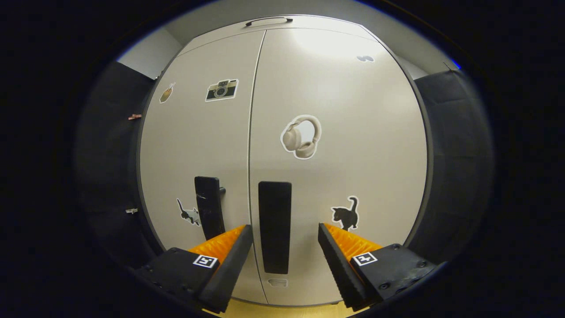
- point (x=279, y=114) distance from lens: 15.8 centimetres
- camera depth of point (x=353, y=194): 15.4 centimetres
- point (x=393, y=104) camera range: 14.4 centimetres
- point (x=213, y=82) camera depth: 16.4 centimetres
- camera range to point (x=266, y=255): 15.3 centimetres
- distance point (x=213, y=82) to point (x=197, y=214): 22.5 centimetres
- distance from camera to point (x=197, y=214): 16.7 centimetres
